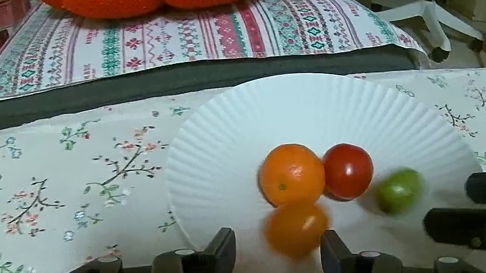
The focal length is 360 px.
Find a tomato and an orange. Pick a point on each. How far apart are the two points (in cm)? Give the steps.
Tomato: at (348, 170), depth ≈ 23.0 cm
Orange: at (292, 174), depth ≈ 21.7 cm
Gap in the image plane ≈ 3.8 cm
Depth gap = 23.0 - 21.7 = 1.3 cm
Distance = √(gap in the image plane² + depth gap²) = √(3.8² + 1.3²) = 4.0 cm
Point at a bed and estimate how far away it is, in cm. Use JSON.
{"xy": [193, 44], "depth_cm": 33.2}
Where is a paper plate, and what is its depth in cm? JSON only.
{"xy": [322, 106], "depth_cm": 29.2}
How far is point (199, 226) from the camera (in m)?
0.185
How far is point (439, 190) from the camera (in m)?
0.225
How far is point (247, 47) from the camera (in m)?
0.346
